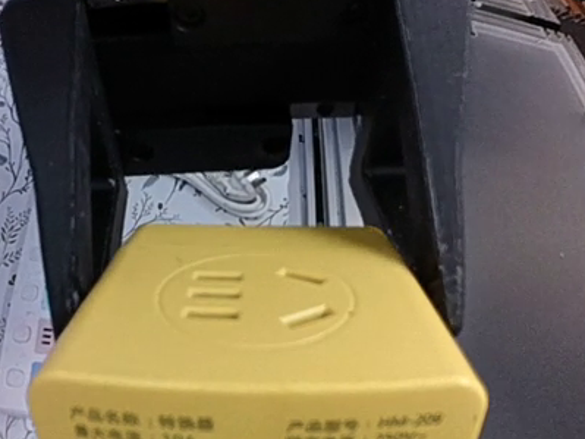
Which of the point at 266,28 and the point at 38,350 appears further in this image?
the point at 38,350

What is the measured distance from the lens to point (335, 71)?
0.144 m

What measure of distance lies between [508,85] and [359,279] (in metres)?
0.804

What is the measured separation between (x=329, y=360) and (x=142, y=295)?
31mm

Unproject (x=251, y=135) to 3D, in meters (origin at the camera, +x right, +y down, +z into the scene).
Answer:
(-0.012, -0.025, 0.147)

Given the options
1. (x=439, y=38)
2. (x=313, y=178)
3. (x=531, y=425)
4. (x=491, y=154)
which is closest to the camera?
(x=439, y=38)

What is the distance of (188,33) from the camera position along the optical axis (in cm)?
11.2

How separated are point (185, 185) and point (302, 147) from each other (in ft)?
0.512

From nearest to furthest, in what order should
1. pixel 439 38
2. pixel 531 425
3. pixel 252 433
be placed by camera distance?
pixel 252 433, pixel 439 38, pixel 531 425

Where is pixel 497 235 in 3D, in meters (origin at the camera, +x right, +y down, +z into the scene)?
(0.256, 0.023, 0.590)

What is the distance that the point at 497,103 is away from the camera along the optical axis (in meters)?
0.736

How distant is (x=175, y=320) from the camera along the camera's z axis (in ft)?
0.227

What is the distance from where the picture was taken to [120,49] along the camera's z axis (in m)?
0.128

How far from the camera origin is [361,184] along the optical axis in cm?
14.4

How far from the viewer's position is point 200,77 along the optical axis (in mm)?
137

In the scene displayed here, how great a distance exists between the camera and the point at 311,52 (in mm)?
137

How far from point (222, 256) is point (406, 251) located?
4.4cm

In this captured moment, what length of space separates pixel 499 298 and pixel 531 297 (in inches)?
1.88

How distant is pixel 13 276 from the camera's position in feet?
1.482

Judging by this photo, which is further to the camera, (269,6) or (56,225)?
(269,6)

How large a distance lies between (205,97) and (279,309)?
8.6cm

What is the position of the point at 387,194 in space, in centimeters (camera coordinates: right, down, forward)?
(2.6, -0.7, 13.3)

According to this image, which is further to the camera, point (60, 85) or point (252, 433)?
point (60, 85)
